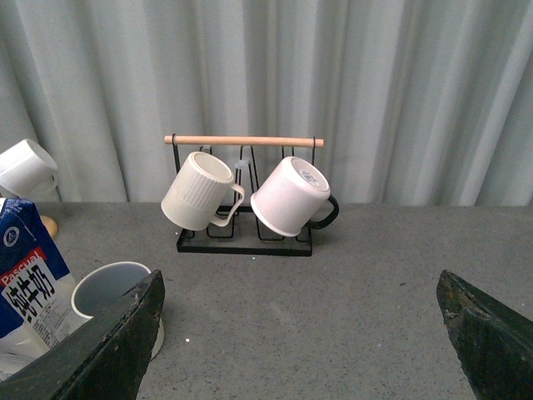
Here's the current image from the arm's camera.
How far ahead of your fingertips is the cup at pixel <202, 183>, counting only the way the gripper faces?
343 mm

Does the end effector need a leftward or rightward shift to align with the cup at pixel <202, 183>?
left

